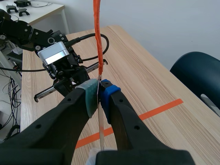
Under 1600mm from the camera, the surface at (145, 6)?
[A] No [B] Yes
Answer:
[B]
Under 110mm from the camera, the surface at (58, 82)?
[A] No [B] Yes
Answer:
[A]
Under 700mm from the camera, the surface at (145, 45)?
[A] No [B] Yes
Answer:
[A]
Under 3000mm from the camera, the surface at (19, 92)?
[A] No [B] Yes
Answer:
[B]
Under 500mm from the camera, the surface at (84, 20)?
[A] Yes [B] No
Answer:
[B]
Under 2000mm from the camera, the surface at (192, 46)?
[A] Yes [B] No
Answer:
[A]
